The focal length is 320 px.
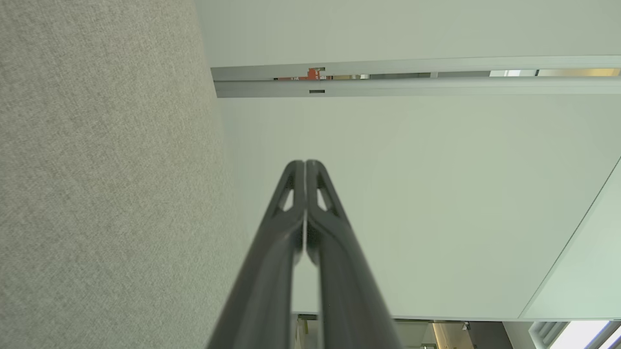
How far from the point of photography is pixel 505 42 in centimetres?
61.9

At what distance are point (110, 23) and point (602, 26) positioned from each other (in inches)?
33.04

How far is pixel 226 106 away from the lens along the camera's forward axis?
0.724 meters

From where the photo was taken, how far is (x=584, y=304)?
1.106m

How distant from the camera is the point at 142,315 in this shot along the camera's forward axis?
0.235 metres

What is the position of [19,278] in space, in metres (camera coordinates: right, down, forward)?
(-0.137, 0.050, 0.140)

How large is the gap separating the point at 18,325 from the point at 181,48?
250mm

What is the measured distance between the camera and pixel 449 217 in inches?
35.53

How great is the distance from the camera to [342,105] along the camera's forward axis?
2.364ft

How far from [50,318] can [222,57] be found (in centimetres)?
59.6

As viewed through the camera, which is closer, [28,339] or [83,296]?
[28,339]

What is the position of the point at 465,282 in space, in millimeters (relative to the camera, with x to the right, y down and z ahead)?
(521, 361, 1088)

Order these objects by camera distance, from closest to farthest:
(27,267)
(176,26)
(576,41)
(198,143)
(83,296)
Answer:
(27,267), (83,296), (176,26), (198,143), (576,41)

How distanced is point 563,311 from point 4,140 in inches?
60.09

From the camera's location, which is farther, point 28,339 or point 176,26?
point 176,26

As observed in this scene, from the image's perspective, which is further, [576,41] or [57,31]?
[576,41]

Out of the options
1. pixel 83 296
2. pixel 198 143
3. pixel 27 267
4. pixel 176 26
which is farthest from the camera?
pixel 198 143

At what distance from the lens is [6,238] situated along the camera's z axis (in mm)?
133

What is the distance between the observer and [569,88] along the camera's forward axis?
2.192 ft

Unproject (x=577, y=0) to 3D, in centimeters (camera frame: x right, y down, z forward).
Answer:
(50.9, -32.8, 56.9)

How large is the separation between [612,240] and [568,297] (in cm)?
28.7

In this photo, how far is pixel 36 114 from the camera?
0.472ft

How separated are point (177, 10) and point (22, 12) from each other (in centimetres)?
17.4
